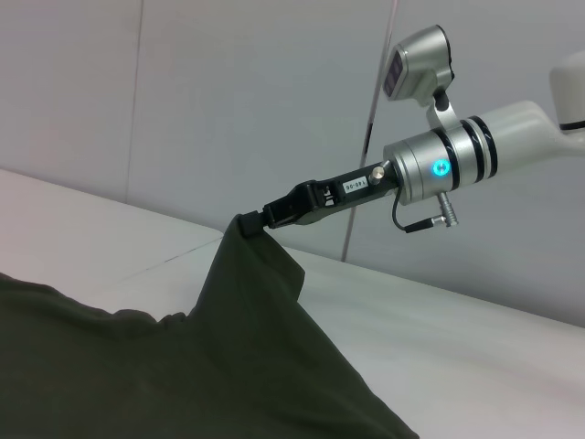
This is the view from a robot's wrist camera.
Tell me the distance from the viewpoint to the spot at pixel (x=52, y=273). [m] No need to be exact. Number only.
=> 0.60
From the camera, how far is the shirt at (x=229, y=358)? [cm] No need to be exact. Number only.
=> 46
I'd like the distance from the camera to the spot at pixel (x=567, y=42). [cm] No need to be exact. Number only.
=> 67
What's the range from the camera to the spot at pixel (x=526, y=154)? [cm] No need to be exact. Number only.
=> 46
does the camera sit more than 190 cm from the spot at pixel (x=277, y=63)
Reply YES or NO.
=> NO
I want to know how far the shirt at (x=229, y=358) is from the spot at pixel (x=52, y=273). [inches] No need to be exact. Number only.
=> 10
